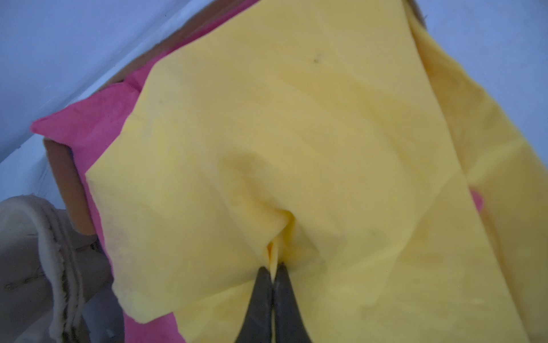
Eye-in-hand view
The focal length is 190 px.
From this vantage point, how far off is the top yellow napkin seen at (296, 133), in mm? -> The depth is 89 millimeters.
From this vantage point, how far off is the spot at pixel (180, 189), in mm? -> The depth is 105 millimeters.
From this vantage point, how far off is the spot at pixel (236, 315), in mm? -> The depth is 102 millimeters.
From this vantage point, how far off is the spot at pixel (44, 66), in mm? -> The depth is 178 millimeters.
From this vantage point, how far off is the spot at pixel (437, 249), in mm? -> The depth is 85 millimeters.
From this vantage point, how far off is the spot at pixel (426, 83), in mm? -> The depth is 78 millimeters.
